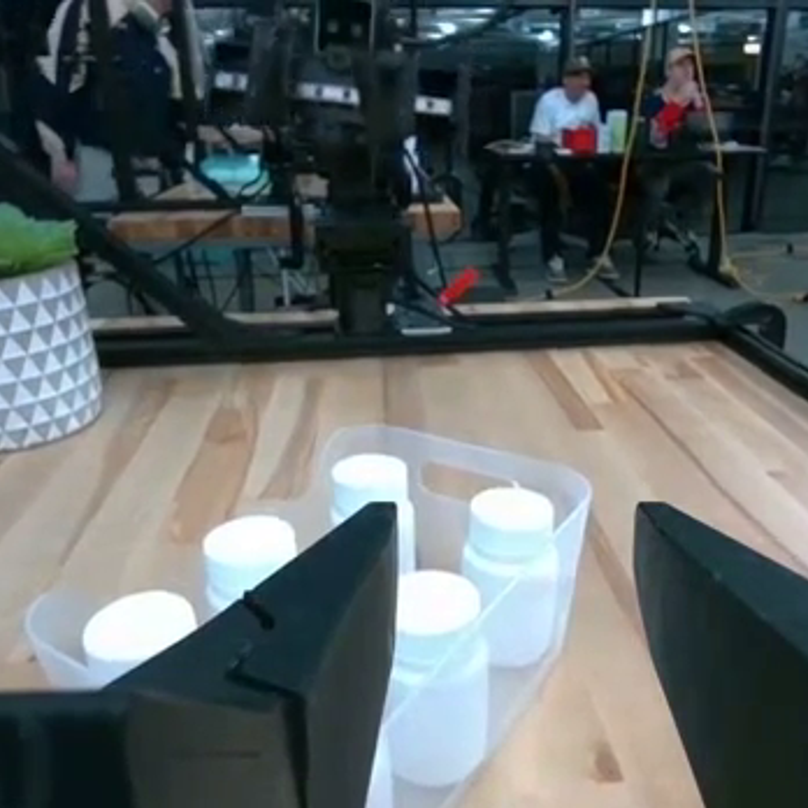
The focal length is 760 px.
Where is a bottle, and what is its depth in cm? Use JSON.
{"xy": [523, 602], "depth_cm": 28.6}
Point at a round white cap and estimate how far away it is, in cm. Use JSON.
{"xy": [514, 518], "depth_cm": 31.6}
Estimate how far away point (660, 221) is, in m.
4.084
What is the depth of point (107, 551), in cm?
43.0
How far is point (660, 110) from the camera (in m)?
3.668
